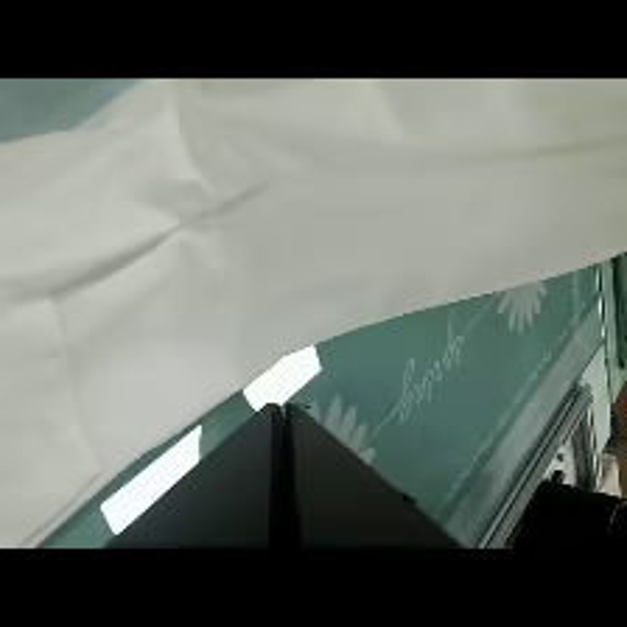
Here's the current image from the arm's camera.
[request] Let me know the depth of pixel (510, 247). I need it in metres.
[reply] around 0.498 meters
[request] Pixel (536, 348) is how far from the camera, in metres?
[reply] around 0.628 meters
[request] Depth reading at pixel (438, 454), in metres?
[reply] around 0.508 meters
[request] Of pixel (513, 200) and pixel (541, 286), is the latter farther from the camera? (yes/no)
[reply] yes
[request] Nearer to camera: pixel (432, 270), or pixel (51, 244)?
[reply] pixel (51, 244)
[request] Give me the direct distance from pixel (536, 348) to pixel (438, 454). I need it in metres.
[reply] around 0.184 meters
